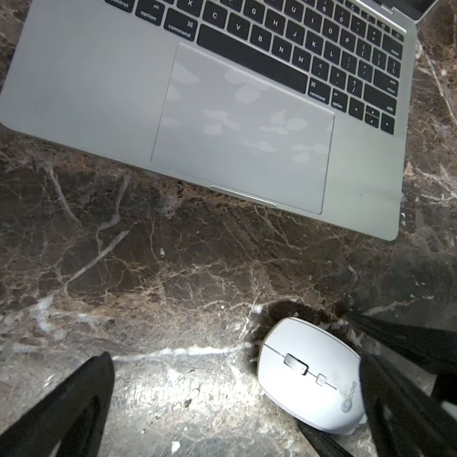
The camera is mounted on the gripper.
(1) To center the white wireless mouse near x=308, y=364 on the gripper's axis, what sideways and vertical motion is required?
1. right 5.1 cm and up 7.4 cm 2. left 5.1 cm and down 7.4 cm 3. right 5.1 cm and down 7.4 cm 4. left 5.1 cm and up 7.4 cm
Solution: 3
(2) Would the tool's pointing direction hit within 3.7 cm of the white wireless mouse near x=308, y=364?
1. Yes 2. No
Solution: 2
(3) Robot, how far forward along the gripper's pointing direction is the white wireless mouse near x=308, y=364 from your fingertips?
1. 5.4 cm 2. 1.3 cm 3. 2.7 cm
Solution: 1
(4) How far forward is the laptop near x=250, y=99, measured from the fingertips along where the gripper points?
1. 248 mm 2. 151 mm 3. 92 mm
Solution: 2
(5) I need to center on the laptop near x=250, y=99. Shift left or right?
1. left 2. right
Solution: 2
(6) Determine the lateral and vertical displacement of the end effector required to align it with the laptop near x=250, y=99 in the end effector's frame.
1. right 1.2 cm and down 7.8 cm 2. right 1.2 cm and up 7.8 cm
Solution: 2
